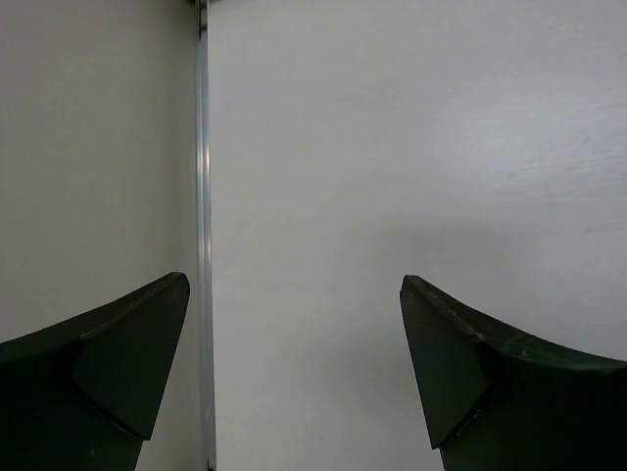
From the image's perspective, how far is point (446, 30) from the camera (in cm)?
34.7

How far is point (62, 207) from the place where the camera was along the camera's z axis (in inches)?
15.56

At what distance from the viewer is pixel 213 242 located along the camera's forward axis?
49.3 centimetres

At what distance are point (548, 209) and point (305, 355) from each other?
0.917 ft

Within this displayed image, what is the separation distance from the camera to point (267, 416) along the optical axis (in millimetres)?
459

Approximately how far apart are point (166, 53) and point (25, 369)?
53.8cm

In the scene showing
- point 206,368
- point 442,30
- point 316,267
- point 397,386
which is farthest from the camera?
point 206,368

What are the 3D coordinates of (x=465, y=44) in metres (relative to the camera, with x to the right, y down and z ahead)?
(0.143, -0.173, 0.340)

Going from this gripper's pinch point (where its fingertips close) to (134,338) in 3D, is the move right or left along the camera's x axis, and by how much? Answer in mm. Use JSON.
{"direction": "left", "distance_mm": 42}

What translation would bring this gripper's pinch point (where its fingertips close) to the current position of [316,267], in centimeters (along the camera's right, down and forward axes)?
(1.7, 1.4, 27.2)

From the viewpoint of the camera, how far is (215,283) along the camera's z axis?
1.616ft

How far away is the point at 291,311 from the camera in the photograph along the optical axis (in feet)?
1.44

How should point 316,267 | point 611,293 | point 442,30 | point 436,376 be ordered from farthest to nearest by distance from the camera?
1. point 316,267
2. point 442,30
3. point 611,293
4. point 436,376

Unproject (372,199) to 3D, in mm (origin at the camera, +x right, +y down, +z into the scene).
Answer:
(67, -40, 389)

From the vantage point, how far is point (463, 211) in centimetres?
34.8

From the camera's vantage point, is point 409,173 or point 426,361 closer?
point 426,361

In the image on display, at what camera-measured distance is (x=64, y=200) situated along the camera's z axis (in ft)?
1.30

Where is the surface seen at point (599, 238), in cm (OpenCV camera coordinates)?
(23.1, 0.0, 30.0)

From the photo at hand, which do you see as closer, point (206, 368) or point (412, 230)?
point (412, 230)

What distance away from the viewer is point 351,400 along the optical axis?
406 millimetres

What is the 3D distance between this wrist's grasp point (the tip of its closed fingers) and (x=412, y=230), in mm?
247

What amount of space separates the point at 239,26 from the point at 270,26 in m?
0.05

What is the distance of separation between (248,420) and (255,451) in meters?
0.04

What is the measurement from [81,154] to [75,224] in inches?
2.98

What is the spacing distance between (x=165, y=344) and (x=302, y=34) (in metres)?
0.40

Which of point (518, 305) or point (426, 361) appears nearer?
point (426, 361)

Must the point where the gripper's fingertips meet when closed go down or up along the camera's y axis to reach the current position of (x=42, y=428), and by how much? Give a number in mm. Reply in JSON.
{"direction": "down", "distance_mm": 18}
